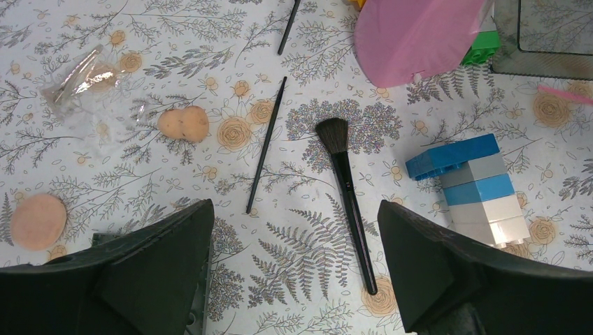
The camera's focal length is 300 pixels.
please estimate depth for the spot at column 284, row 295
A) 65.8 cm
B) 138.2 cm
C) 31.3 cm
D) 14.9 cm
C
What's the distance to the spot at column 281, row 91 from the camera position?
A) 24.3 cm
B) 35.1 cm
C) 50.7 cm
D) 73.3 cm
B
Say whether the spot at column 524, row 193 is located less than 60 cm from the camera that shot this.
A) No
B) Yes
B
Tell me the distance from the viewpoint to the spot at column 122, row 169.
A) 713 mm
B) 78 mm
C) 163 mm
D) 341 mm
D
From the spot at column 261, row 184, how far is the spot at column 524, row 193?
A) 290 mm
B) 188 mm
A
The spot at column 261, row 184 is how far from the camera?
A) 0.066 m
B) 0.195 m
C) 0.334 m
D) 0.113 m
C
